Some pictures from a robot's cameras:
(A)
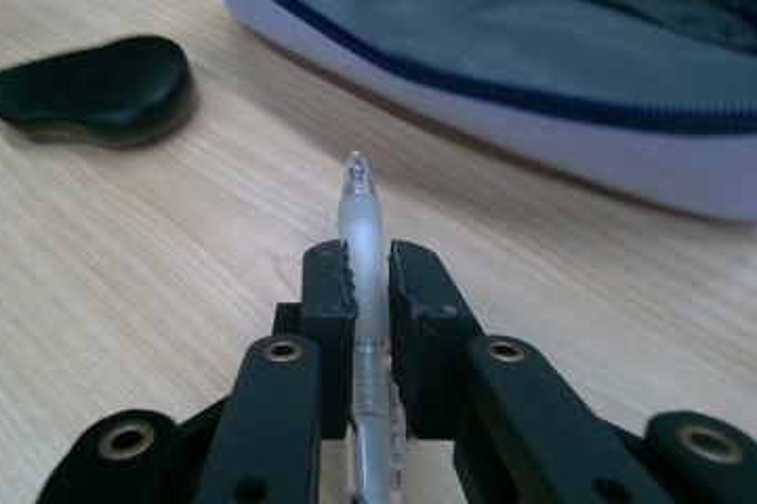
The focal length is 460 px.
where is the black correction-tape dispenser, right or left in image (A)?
Left.

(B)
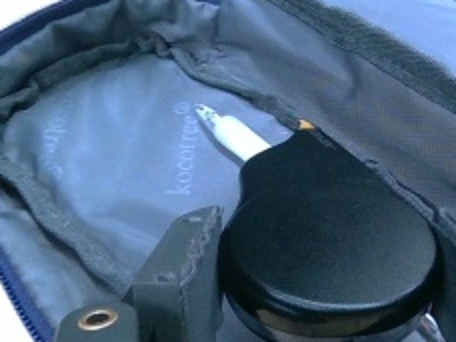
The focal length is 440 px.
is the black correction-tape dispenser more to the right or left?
Right.

